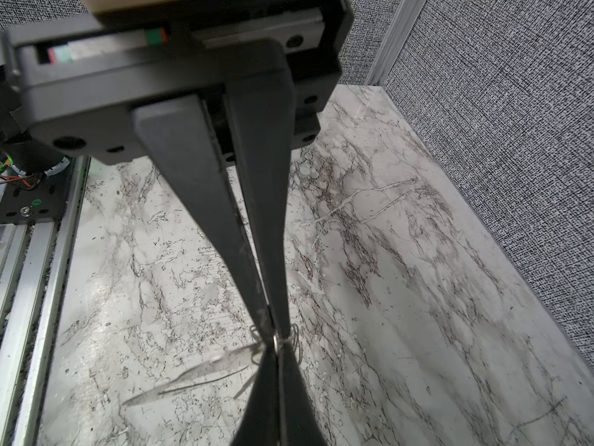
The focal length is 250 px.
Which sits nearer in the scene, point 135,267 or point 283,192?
point 283,192

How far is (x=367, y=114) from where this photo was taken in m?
0.653

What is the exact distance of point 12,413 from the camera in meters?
0.229

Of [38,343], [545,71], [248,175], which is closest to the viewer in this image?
[248,175]

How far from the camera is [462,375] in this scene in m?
0.363

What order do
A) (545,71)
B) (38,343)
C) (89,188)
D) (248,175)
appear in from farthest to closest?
(545,71)
(89,188)
(38,343)
(248,175)

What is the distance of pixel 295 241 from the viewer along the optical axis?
1.324ft

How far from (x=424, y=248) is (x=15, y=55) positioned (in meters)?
0.510

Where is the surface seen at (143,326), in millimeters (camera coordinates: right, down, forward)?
(-183, 115, 290)

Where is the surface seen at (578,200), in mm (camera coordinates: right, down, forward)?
(459, -35, 444)

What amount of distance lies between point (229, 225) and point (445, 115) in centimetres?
71.1

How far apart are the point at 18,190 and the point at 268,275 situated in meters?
0.451

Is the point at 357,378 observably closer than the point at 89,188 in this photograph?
Yes

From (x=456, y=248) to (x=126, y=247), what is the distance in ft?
1.792

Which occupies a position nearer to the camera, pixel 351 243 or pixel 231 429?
pixel 231 429

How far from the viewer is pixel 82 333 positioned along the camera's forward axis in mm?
271

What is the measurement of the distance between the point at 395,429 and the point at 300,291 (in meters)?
0.181

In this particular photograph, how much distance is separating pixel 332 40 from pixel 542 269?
0.606 metres

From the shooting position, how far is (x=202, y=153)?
2.68 inches

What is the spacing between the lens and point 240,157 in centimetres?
7.3

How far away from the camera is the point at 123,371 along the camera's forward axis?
10.42 inches

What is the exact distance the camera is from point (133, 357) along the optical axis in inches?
10.75

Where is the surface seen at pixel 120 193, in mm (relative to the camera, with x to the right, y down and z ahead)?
(-273, -43, 368)
